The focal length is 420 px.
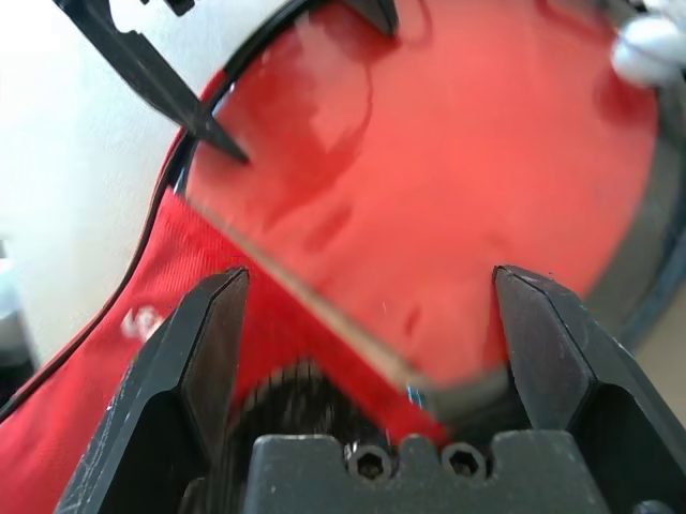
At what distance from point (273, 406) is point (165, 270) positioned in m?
0.05

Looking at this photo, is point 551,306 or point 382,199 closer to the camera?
point 551,306

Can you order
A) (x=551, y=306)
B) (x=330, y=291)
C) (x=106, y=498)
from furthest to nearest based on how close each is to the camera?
(x=330, y=291)
(x=551, y=306)
(x=106, y=498)

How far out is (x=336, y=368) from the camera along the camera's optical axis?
0.12m

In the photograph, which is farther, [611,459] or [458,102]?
[458,102]

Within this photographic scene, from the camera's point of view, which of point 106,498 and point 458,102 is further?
point 458,102

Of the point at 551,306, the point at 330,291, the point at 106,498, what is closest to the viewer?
the point at 106,498

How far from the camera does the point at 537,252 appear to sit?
12.5cm

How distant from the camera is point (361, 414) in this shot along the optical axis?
11.1 cm

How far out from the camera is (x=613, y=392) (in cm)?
7.2

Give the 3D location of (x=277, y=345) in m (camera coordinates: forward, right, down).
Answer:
(0.120, -0.017, 0.025)

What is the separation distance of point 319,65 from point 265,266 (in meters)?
0.08

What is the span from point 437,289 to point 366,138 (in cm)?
5.9

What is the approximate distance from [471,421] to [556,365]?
3.4cm

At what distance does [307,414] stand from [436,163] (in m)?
0.09

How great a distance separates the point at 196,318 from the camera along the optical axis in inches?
3.48

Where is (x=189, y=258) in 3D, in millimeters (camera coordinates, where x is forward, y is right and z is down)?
(132, -46, 1)

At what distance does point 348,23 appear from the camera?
16.3cm

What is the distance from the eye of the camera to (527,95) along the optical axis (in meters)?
0.14

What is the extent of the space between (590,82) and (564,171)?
0.119 feet

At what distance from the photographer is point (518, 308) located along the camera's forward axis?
4.11 inches

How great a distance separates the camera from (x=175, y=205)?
14.0cm

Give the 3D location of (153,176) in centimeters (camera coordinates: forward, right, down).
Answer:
(17.5, -7.6, -3.4)
